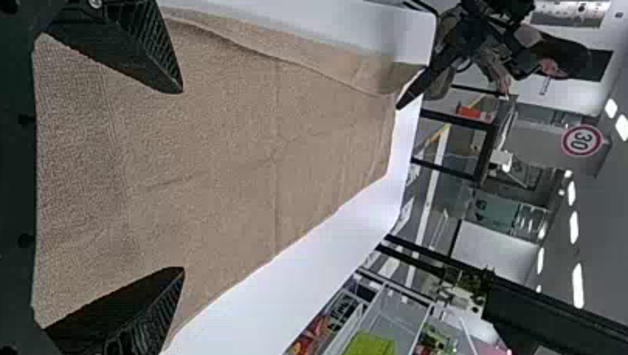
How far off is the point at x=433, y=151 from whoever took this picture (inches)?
194.1 inches.
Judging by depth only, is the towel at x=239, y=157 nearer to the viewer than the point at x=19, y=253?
No.
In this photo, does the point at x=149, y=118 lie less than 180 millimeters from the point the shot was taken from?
No.
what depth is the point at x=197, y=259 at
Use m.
0.363 meters.
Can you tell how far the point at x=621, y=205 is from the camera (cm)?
523.3 centimeters.
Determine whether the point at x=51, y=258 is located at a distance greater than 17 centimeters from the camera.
Yes.
